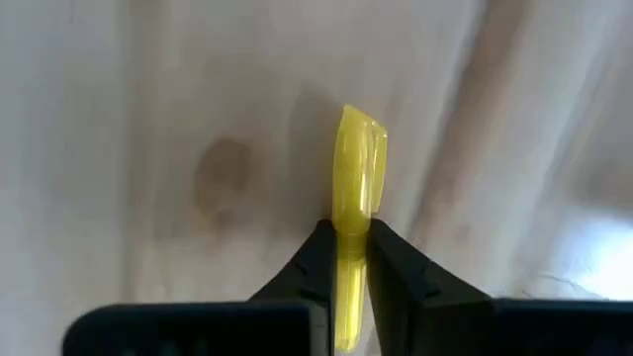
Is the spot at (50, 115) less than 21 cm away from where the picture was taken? Yes
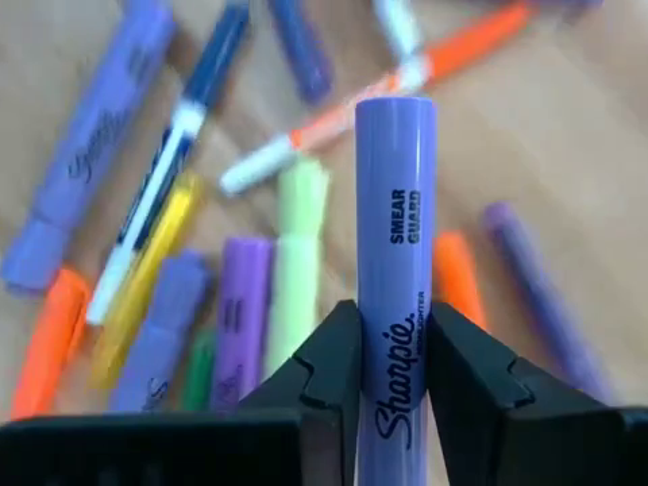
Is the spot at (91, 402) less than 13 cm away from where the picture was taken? No
